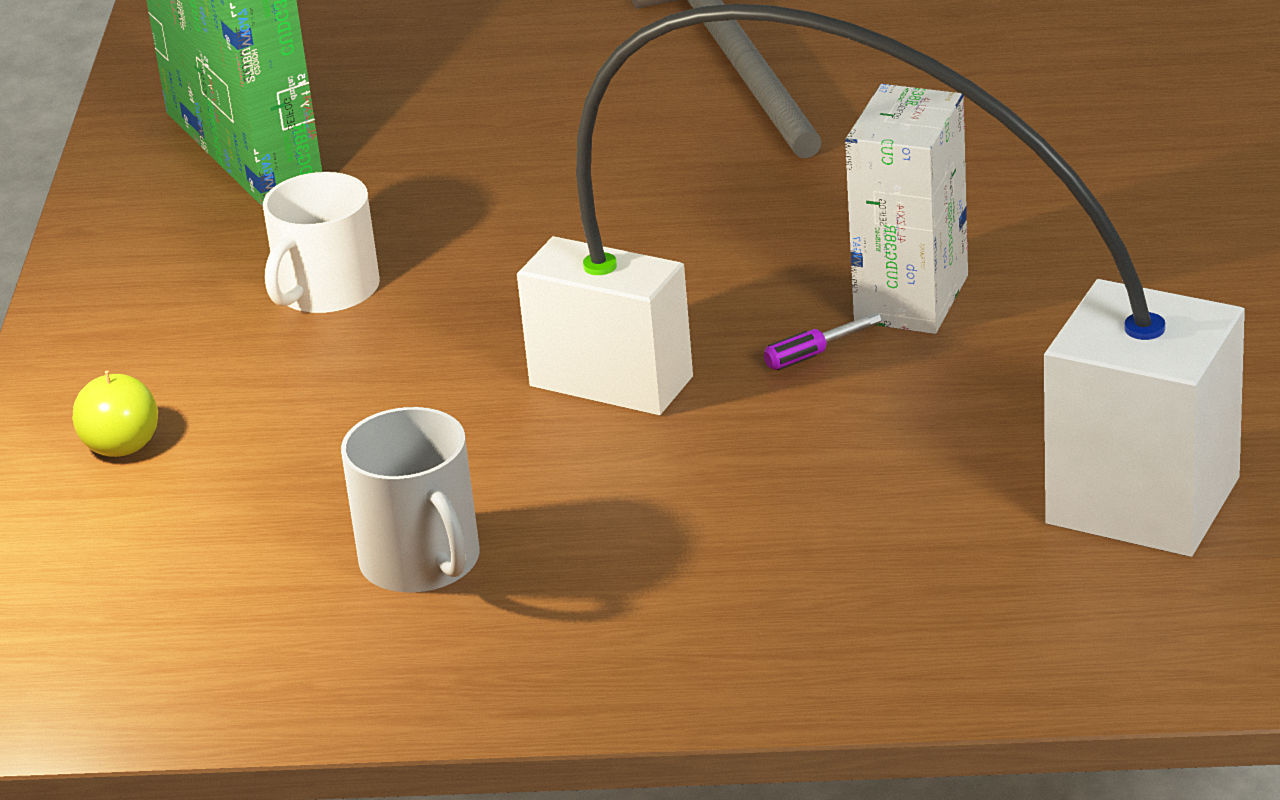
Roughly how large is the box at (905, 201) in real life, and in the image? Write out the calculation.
Physical size: about 18.4 cm
Edges: (903, 86), (909, 329)
Size in pixels = sqrt((909 - 903)^2 + (329 - 86)^2) = 243 px
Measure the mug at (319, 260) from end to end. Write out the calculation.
Physical size: about 11.4 cm
Edges: (307, 174), (327, 311)
Size in pixels = sqrt((327 - 307)^2 + (311 - 174)^2) = 138 px
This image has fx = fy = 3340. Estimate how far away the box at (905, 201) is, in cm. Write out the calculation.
Depth = focal length * physical size / size in pixels = 3340 * 18.4 / 243 = 252.9 cm
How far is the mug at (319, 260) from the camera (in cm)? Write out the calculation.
Depth = focal length * physical size / size in pixels = 3340 * 11.4 / 138 = 275.9 cm
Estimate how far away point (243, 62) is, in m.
2.691
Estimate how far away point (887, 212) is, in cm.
248.7
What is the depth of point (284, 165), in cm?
275.7
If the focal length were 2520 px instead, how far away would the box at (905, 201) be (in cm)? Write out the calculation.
Depth = focal length * physical size / size in pixels = 2520 * 18.4 / 243 = 190.8 cm
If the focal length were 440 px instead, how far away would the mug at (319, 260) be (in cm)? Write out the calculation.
Depth = focal length * physical size / size in pixels = 440 * 11.4 / 138 = 36.3 cm
